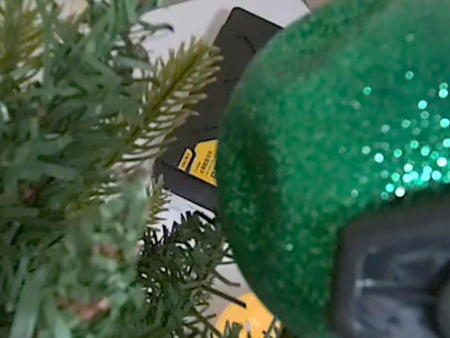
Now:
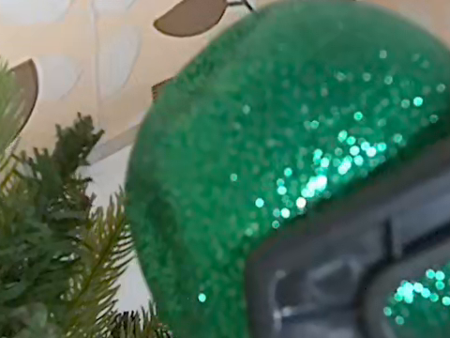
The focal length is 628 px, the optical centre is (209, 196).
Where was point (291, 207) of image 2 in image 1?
moved
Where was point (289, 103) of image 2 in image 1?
moved
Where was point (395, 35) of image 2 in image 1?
moved
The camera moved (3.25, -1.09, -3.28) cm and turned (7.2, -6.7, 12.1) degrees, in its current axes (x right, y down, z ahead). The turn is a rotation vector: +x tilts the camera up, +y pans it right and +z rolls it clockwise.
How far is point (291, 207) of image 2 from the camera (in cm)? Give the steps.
In image 1: it moved, so can't triangulate
Depth ≈ 7.4 cm
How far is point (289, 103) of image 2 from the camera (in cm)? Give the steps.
In image 1: it moved, so can't triangulate
Depth ≈ 7.5 cm
